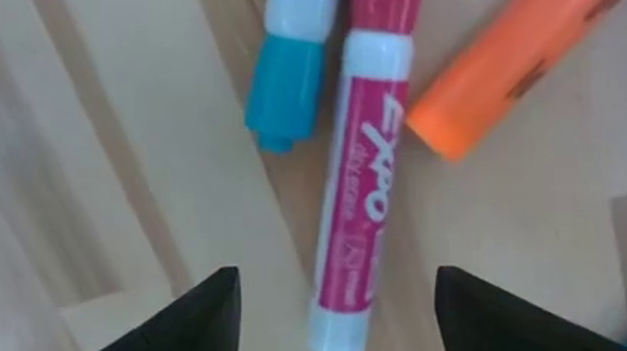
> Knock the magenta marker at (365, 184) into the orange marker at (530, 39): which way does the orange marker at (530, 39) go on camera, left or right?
right
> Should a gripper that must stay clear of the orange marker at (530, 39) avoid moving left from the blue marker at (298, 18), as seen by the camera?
no
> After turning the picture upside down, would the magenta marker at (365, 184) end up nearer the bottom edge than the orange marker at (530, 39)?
no
